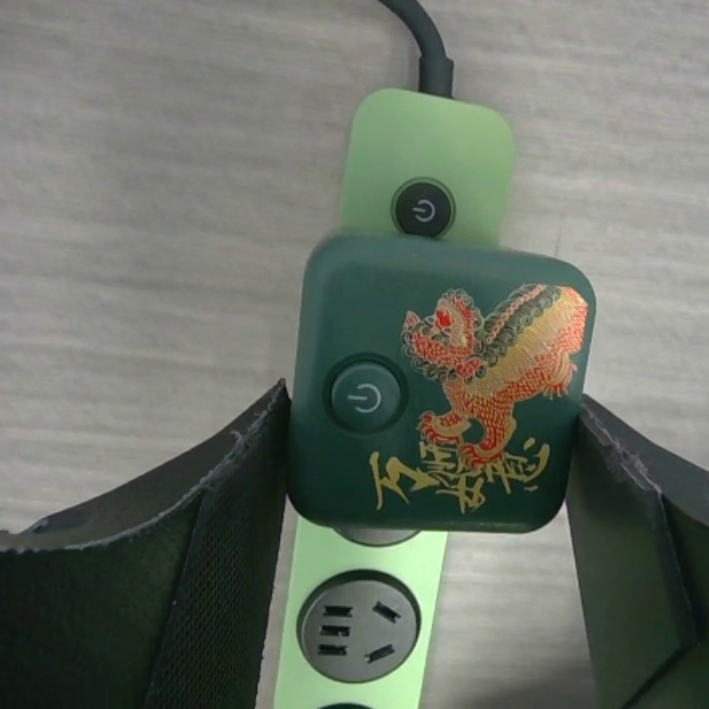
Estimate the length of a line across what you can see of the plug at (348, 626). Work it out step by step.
Real span ≈ 3.7 cm
Edge pixels: (298, 626), (419, 626)
Apparent span = 419 - 298 = 121 px
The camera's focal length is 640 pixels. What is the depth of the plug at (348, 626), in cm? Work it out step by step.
Depth = focal length · real span / apparent span = 640 · 3.7 / 121 = 19.6 cm
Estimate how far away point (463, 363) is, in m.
0.121
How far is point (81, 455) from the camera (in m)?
0.206
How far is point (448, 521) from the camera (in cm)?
12.7
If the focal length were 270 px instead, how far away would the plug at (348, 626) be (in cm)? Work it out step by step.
Depth = focal length · real span / apparent span = 270 · 3.7 / 121 = 8.3 cm
